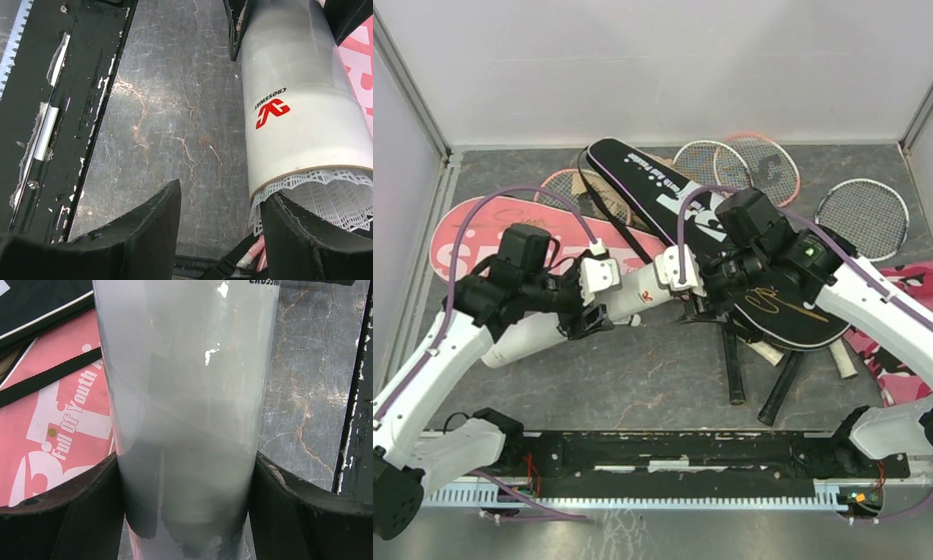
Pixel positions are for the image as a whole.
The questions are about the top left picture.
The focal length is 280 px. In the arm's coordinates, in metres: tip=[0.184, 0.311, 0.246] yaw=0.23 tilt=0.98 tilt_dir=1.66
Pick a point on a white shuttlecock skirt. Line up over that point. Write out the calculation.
White shuttlecock skirt: at (336, 197)
Going straight down, the gripper lands at: (185, 179)
Error right in the image: about 0.063 m
Error up in the image: about -0.008 m
Image right, in the arm's axes = (cos(yaw), sin(yaw)) = (cos(0.23), sin(0.23)) = (0.974, 0.228)
Image up, in the arm's axes = (-sin(yaw), cos(yaw)) = (-0.228, 0.974)
Move = error right * image right + error up * image up = 0.063 * (0.974, 0.228) + (-0.008) * (-0.228, 0.974) = (0.063, 0.007) m
Goal = tip + move = (0.184, 0.311) + (0.063, 0.007) = (0.247, 0.318) m
Length of the move = sqrt(0.063^2 + 0.007^2) = 0.063 m
Lined up before moving (within 0.02 m)? 0.063 >= 0.02, so no
